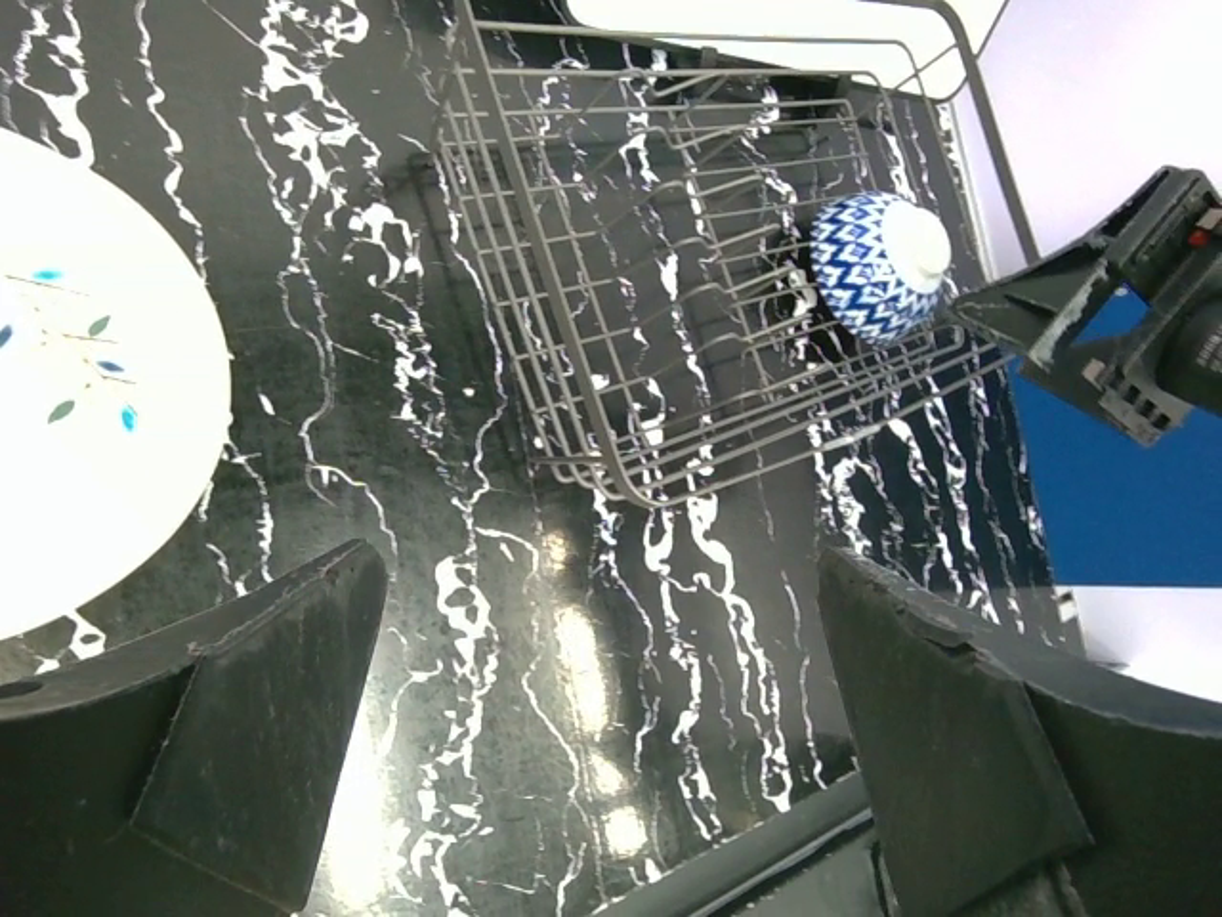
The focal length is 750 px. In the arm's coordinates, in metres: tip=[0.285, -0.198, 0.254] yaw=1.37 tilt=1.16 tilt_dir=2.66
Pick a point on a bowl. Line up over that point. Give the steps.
Bowl: pixel (881, 249)
Spot straight below the gripper: (332, 596)
Error right in the image: about 0.324 m
Error up in the image: about 0.240 m
Image right, in the arm's axes = (cos(yaw), sin(yaw)) = (cos(1.37), sin(1.37)) = (0.199, 0.980)
Image up, in the arm's axes = (-sin(yaw), cos(yaw)) = (-0.980, 0.199)
Move = error right * image right + error up * image up = 0.324 * (0.199, 0.980) + 0.240 * (-0.980, 0.199) = (-0.171, 0.365) m
Target = tip + move = (0.285, -0.198) + (-0.171, 0.365) = (0.114, 0.167) m
Length of the move = sqrt((-0.171)^2 + 0.365^2) = 0.403 m
Lined up before moving (within 0.02 m)? 0.403 >= 0.02, so no
